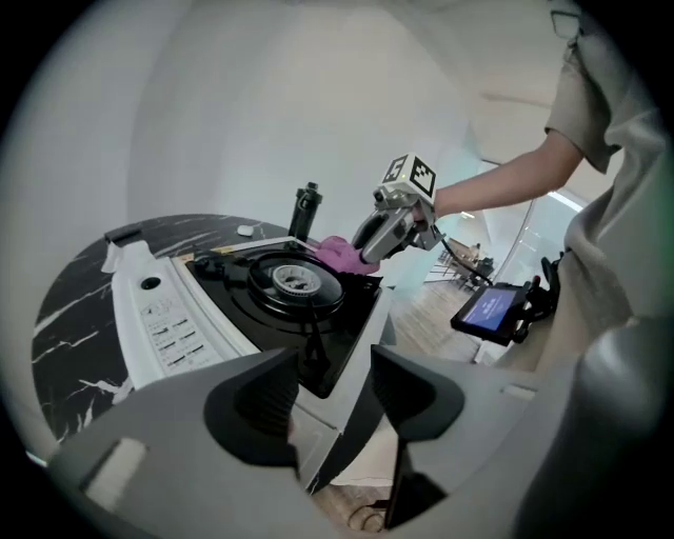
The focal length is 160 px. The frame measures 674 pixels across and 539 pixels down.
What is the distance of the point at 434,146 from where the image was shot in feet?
3.556

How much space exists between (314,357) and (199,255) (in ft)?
0.608

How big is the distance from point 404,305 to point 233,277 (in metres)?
2.165

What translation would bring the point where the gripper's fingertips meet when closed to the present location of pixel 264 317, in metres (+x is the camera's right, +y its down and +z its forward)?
(-0.078, -0.006, 0.034)

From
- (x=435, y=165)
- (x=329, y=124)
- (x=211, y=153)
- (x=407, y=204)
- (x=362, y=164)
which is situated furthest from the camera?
(x=435, y=165)

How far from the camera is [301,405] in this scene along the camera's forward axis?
85 mm

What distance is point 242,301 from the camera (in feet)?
0.484

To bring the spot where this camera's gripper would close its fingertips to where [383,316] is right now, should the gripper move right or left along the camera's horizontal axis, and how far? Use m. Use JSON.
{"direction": "right", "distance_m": 0.060}

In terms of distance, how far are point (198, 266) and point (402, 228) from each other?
0.915ft

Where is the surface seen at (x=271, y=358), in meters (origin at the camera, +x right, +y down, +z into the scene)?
(-0.040, 0.055, 0.086)

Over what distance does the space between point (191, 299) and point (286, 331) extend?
0.321 feet

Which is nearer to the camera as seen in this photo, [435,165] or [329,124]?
[329,124]

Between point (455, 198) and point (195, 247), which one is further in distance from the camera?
point (195, 247)

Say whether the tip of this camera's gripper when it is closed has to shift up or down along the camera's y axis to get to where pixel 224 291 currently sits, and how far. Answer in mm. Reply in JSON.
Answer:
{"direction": "up", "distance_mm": 30}

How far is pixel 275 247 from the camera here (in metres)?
0.281

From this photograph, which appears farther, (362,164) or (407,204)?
(362,164)

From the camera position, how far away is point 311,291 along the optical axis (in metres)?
0.202

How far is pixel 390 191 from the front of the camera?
243 mm

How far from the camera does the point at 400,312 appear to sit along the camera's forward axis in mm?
1847

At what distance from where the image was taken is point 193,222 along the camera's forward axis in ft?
1.404

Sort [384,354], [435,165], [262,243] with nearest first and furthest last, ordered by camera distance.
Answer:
[384,354] → [262,243] → [435,165]

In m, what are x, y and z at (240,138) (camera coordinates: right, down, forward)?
(-0.489, -0.664, 0.599)

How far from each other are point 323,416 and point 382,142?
4.341 feet

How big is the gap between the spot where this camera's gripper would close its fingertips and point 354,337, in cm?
5.9

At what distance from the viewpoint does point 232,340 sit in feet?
0.345

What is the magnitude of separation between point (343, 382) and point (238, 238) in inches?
19.57

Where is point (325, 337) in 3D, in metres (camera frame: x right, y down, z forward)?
(-0.011, 0.069, 0.151)
